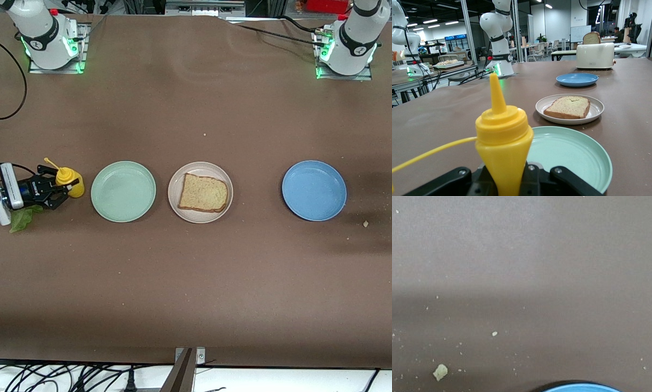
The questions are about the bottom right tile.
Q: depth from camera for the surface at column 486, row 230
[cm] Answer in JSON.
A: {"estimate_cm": 39.5}
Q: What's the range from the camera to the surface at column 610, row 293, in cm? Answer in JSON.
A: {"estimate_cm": 42.6}
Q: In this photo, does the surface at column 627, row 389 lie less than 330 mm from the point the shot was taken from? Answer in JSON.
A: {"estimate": false}
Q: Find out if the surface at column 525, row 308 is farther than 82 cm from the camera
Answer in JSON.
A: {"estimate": false}
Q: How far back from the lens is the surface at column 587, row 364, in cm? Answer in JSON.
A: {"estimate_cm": 43.2}
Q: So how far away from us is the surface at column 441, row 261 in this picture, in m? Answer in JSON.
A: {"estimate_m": 0.390}
